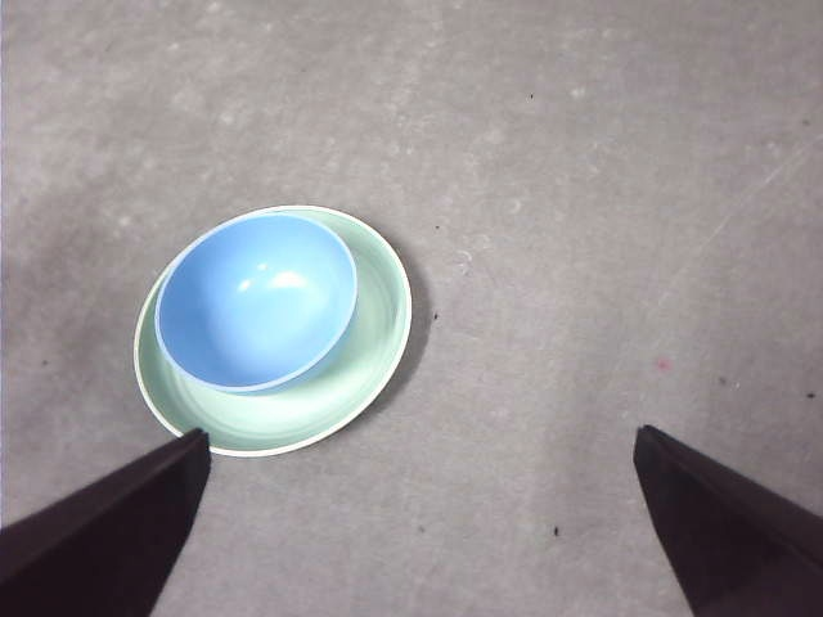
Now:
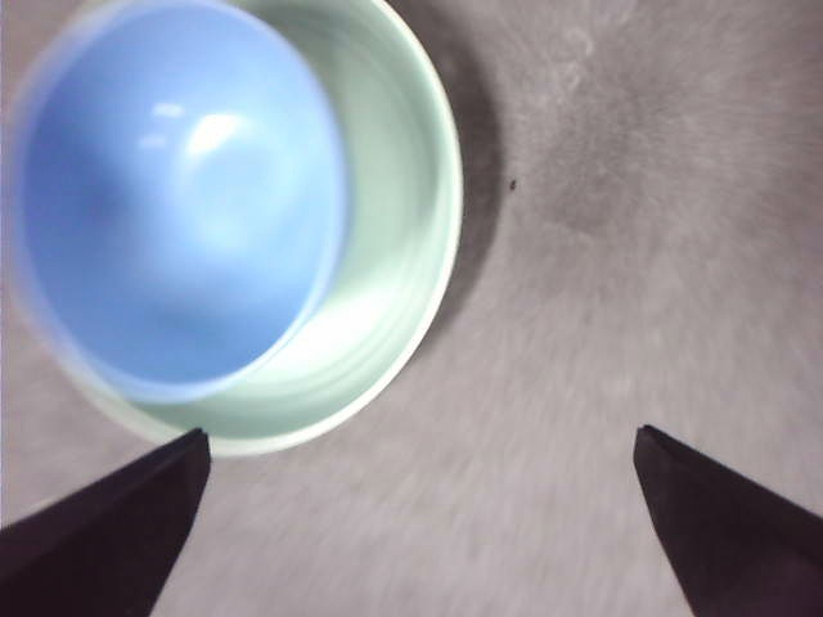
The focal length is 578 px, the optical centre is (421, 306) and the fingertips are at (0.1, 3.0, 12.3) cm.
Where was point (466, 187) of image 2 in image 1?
[412, 314]
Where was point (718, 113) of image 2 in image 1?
[532, 283]
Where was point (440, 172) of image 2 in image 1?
[399, 304]
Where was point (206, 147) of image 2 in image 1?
[272, 292]
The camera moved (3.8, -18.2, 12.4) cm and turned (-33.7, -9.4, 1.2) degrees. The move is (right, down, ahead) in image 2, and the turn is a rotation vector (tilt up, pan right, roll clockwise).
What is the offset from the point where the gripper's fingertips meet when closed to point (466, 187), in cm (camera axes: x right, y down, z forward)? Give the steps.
Same point in image 1: (412, 314)
Lens distortion: small
Corrected for the turn = (412, 314) rotated by (33.7, 9.4, -1.2) degrees = (514, -72)
Parallax in y = -72 - 187 = -259 px
Pixels from centre = -72 - 306 = -378 px
Depth = (focal length × move down - pixels from centre × move ahead) / parallax = (578 × (-18.2) - (-378) × 12.4) / (-259) = (-10519.6 - (-4687.2)) / (-259) = -5832.4 / (-259) = 22.5 cm
Right of the camera = (x - centre x) × depth / focal length = (466 - 421) × 22.5 / 578 = 1.8 cm
Down from the camera = (y - centre y) × depth / focal length = (187 - 306) × 22.5 / 578 = -4.6 cm
From the fingertips = (right, down, depth) - fingertips = (1.8, -4.6, 22.5) - (0.1, 3.0, 12.3) = (1.7, -7.6, 10.2) cm
Is that point where the fingertips would close? no
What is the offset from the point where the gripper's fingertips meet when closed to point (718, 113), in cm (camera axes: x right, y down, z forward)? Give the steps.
Same point in image 1: (532, 283)
Lens distortion: small
Corrected for the turn = (532, 283) rotated by (33.7, 9.4, -1.2) degrees = (674, -133)
Parallax in y = -133 - 113 = -246 px
Pixels from centre = -133 - 306 = -439 px
Depth = (focal length × move down - pixels from centre × move ahead) / parallax = (578 × (-18.2) - (-439) × 12.4) / (-246) = (-10519.6 - (-5443.6)) / (-246) = -5076 / (-246) = 20.6 cm
Right of the camera = (x - centre x) × depth / focal length = (718 - 421) × 20.6 / 578 = 10.6 cm
Down from the camera = (y - centre y) × depth / focal length = (113 - 306) × 20.6 / 578 = -6.9 cm
From the fingertips = (right, down, depth) - fingertips = (10.6, -6.9, 20.6) - (0.1, 3.0, 12.3) = (10.5, -9.9, 8.3) cm
Is that point where the fingertips would close? no
